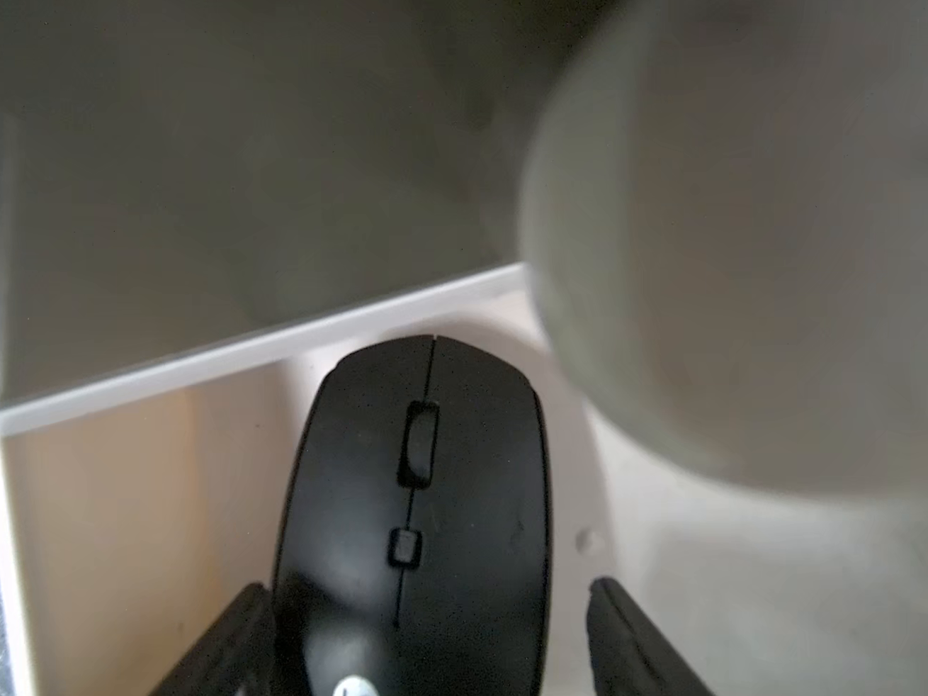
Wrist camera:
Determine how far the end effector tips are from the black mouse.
2 cm.
